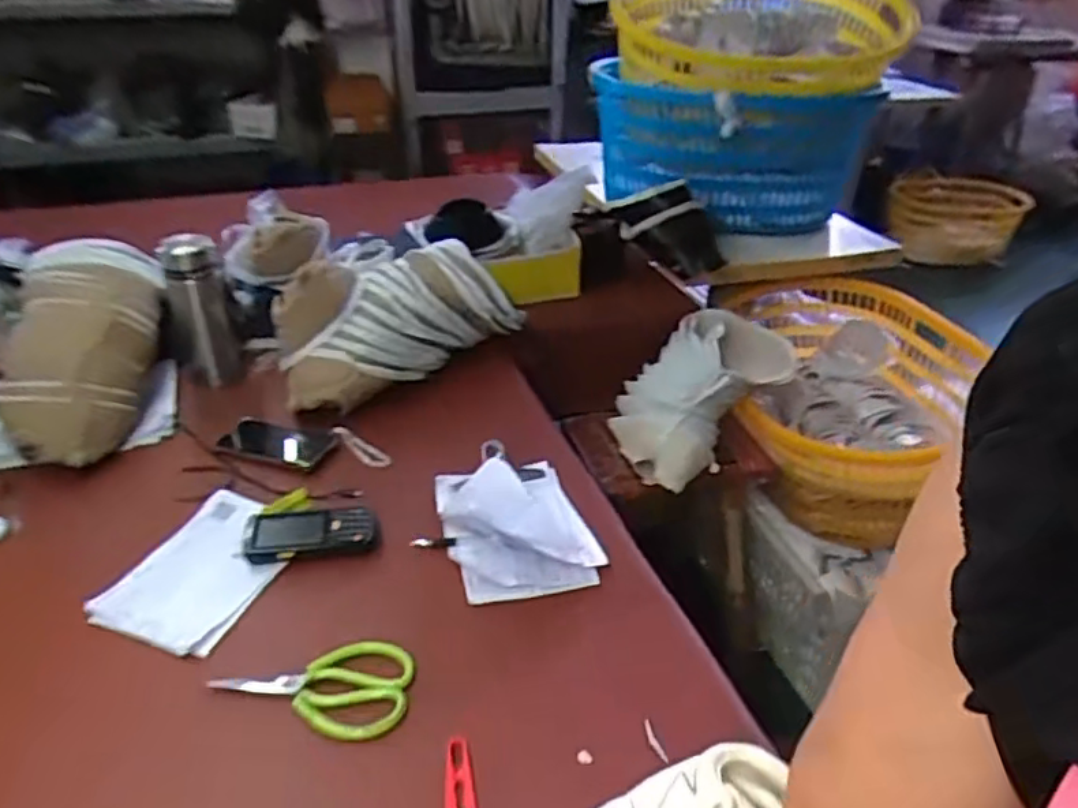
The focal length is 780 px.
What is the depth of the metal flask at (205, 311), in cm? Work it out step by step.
Edge pixels: (185, 233), (216, 387)
Actual size ≈ 24.1 cm
Apparent size = √((216 - 185)² + (387 - 233)²) = 157 px
Distance from the camera = focal length · actual size / apparent size = 780 · 24.1 / 157 = 119.7 cm
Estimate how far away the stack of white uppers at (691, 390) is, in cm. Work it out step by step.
Edge pixels: (776, 332), (641, 480)
Actual size ≈ 35.6 cm
Apparent size = √((776 - 641)² + (480 - 332)²) = 200 px
Distance from the camera = focal length · actual size / apparent size = 780 · 35.6 / 200 = 138.8 cm
